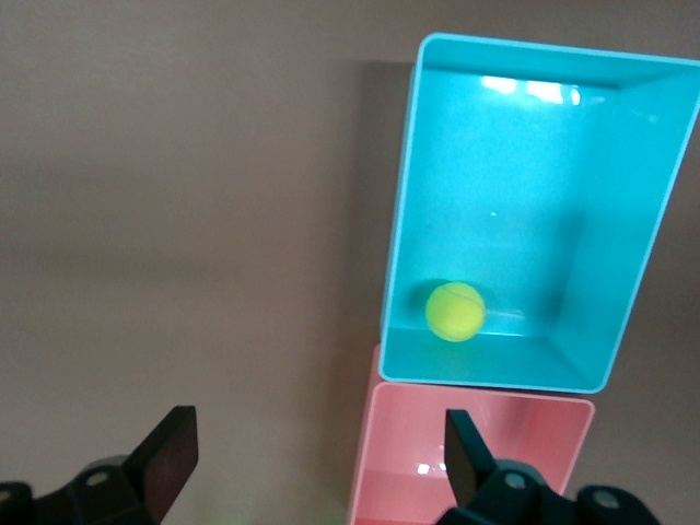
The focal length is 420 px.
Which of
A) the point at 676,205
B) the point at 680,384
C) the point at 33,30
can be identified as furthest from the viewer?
the point at 680,384

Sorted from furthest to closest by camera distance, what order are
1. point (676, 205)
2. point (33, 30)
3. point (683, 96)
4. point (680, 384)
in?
point (680, 384) > point (676, 205) > point (33, 30) > point (683, 96)

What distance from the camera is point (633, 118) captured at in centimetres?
41.5

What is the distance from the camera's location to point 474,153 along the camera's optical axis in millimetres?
459

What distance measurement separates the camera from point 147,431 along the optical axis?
57.1 cm

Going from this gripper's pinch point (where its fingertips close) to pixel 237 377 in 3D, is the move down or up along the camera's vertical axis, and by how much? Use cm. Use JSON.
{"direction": "down", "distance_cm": 8.7}

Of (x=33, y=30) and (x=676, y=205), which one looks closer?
(x=33, y=30)

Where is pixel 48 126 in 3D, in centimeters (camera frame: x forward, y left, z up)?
(43.9, 31.9, 14.5)

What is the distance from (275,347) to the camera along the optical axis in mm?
532

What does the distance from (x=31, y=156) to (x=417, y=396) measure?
1.741 feet

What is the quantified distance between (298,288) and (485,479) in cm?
40.7

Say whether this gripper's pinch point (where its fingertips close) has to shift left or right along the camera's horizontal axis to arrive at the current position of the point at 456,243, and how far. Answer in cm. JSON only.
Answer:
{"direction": "right", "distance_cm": 13.2}

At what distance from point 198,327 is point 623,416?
58.2 cm

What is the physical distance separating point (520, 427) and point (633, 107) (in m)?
0.417

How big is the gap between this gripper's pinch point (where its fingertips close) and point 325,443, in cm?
46.1

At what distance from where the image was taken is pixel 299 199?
471 millimetres

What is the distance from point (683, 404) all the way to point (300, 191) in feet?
1.924

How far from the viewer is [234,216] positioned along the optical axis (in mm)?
475

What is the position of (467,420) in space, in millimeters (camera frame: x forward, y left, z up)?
(137, -37, -51)

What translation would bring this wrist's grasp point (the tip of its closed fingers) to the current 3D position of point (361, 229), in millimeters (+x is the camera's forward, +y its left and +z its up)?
(320, -21, 100)

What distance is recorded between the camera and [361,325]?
525 mm

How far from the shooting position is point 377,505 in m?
0.623

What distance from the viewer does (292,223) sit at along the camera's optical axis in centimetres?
48.0

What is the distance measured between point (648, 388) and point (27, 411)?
0.829m

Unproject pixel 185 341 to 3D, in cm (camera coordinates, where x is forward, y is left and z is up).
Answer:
(52.7, 20.9, -9.7)

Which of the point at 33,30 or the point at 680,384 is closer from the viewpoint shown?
the point at 33,30

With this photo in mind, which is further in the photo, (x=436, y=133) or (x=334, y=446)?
(x=334, y=446)
